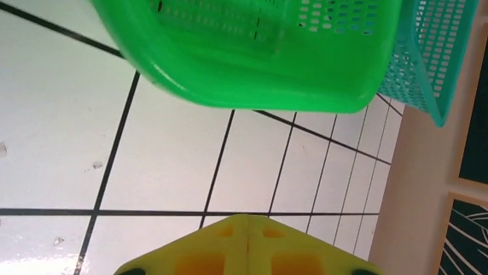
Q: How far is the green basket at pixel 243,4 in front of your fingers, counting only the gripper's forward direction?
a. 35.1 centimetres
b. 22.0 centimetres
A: b
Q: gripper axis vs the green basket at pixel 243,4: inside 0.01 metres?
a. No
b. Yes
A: a
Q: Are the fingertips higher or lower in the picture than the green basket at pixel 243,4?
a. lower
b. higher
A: a
